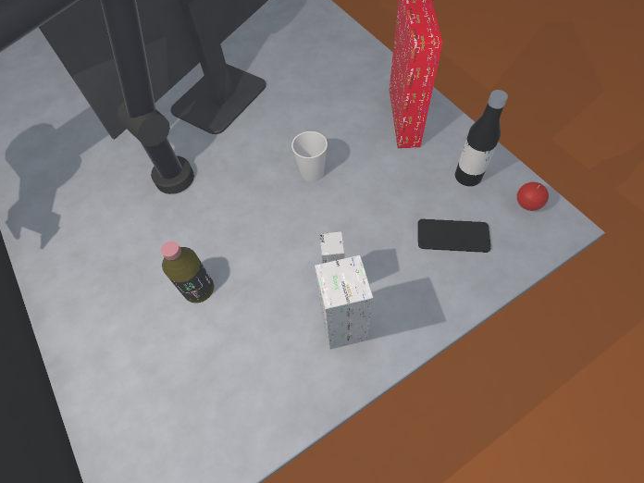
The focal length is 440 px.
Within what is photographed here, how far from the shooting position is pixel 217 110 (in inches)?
44.20

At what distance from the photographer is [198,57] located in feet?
3.35

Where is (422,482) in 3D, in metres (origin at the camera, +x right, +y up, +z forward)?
(0.310, -0.747, 1.364)

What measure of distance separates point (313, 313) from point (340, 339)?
97 millimetres

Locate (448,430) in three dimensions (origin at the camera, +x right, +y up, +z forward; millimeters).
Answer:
(411, -616, 1433)

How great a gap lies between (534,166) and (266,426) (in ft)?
5.60

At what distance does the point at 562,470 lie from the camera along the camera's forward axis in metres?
1.36

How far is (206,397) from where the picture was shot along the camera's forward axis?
78.2cm

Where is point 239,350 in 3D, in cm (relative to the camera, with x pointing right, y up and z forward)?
(-15.5, -20.2, 82.1)

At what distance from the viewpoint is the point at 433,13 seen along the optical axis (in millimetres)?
843

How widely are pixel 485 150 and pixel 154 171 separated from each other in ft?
2.35

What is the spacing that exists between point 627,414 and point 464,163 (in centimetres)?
112.1

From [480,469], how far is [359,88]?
120.1 centimetres

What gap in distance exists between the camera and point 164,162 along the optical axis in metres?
0.94

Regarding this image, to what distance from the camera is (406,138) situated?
1015 millimetres

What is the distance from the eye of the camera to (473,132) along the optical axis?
34.12 inches

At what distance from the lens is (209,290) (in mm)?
865

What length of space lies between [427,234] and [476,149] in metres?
0.20
